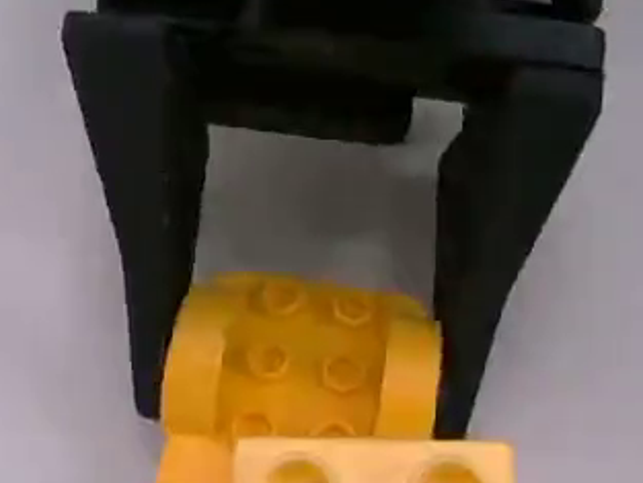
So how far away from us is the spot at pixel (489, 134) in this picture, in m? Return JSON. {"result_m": 0.155}
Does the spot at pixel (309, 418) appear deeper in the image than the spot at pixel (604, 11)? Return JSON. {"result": false}
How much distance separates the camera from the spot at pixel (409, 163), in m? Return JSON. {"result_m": 0.233}
